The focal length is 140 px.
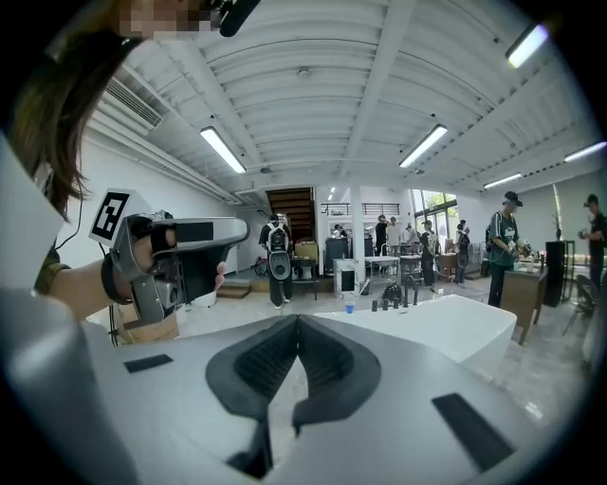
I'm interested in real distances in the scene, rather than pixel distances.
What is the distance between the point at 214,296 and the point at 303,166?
3.29 m

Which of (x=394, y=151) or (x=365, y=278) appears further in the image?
(x=365, y=278)

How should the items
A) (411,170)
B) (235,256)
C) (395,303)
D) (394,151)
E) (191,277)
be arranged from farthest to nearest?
1. (235,256)
2. (411,170)
3. (394,151)
4. (395,303)
5. (191,277)

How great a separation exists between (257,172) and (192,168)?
56.29 inches

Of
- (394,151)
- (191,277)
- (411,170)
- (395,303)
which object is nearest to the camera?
(191,277)

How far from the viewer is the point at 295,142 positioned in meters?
2.10

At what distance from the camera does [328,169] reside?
3.00 meters

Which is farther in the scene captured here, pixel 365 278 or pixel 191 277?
pixel 365 278

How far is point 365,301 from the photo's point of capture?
8.186 ft

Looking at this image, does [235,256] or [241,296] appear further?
[235,256]

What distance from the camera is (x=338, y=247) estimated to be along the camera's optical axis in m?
3.48

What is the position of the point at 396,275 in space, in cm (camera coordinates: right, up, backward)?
(234.5, -73.9, -307.4)

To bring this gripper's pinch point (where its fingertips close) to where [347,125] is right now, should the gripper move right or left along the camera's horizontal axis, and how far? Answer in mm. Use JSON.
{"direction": "right", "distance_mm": 696}

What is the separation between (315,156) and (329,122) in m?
0.88

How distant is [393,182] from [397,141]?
1.50m

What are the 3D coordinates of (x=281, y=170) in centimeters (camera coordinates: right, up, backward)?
(-44.3, 169.3, -298.7)

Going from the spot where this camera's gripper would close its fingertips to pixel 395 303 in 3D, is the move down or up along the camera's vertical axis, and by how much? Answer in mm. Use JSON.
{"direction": "down", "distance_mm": 427}

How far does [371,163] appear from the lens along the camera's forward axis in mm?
2648

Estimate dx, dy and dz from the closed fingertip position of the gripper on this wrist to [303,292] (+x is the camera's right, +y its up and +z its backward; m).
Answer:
(0.057, -1.059, -3.155)

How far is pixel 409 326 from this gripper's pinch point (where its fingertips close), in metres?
1.36

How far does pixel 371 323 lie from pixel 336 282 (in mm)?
1899

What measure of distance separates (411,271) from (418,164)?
250.8 centimetres

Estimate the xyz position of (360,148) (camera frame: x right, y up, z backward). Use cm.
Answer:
(109.2, 176.7, -220.0)

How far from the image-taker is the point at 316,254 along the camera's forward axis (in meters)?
3.28

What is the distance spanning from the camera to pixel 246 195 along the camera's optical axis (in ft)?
12.37

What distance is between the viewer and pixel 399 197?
5283 mm

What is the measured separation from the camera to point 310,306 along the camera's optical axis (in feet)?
8.14
